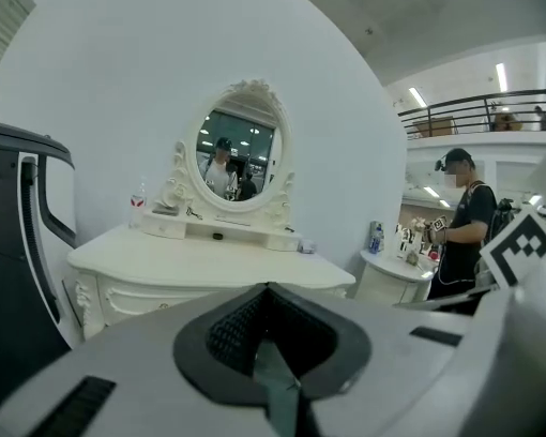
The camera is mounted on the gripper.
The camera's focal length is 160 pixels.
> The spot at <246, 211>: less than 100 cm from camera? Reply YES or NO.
YES
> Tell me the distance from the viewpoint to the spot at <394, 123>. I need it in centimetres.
That's 130.4 cm.
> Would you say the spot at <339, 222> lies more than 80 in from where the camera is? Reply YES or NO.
NO
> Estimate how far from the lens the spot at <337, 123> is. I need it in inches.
37.8 in from the camera.
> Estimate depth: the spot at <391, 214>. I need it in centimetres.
Approximately 145.2 cm.
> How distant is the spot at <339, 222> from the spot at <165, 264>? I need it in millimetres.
My estimate is 1061 mm.
